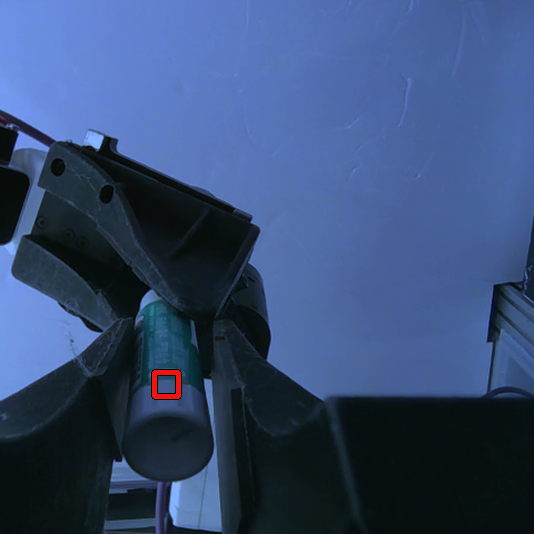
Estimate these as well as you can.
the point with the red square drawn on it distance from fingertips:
3.0 cm
